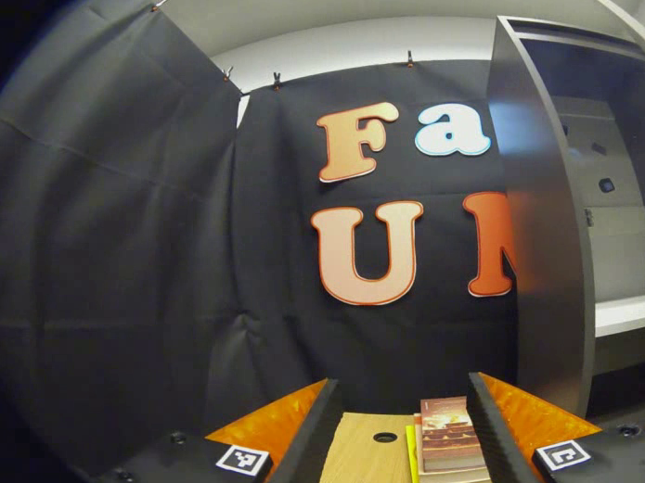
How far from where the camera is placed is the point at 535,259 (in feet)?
1.340

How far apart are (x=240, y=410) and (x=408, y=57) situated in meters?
1.447

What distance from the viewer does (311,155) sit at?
0.912 m

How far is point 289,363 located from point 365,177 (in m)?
0.656

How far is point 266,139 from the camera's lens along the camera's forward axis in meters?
0.965

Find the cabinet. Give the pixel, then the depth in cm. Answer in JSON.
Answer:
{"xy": [549, 234], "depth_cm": 33.6}

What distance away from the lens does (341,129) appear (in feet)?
2.910

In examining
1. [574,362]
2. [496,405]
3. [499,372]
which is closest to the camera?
[496,405]

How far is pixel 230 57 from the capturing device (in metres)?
1.823

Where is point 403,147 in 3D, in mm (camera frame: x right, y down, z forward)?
(221, -310, 794)

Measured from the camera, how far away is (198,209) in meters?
0.792

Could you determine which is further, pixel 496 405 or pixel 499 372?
pixel 499 372

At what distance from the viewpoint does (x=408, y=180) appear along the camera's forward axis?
76.6cm

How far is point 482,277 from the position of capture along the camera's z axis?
638 mm

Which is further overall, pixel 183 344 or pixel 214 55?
pixel 214 55

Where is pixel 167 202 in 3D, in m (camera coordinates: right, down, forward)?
(-0.410, -0.111, 0.692)

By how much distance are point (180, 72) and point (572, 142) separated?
1.129 meters

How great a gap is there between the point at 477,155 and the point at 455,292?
433 mm
